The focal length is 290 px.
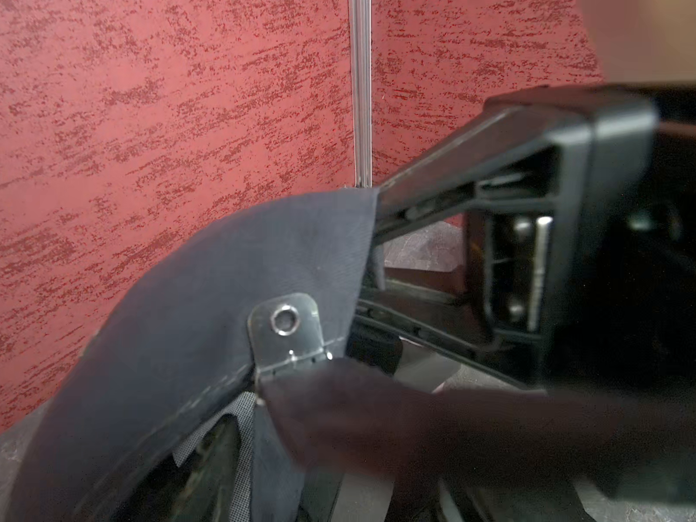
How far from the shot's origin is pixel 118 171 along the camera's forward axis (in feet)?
1.253

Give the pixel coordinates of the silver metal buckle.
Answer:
(286, 328)

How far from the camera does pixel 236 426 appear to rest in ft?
0.268

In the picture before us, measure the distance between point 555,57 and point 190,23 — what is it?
1.731 ft

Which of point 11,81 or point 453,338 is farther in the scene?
point 11,81

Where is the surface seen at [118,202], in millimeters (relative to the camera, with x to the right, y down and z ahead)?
(-331, -78, 398)

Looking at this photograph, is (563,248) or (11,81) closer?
(563,248)

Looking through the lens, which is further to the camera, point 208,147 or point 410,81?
point 410,81

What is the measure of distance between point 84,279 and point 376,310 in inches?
19.66

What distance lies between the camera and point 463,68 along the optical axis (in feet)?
1.773

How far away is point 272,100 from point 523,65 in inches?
16.53

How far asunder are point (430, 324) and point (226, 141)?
0.503m

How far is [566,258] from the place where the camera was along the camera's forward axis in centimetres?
6.8

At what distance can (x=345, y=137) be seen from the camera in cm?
72.3

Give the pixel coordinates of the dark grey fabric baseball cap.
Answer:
(195, 326)

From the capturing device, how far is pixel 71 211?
1.184 feet

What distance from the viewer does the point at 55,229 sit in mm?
355

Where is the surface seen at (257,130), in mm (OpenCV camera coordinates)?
(-167, -223, 523)

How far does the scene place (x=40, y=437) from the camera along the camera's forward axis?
0.060 meters
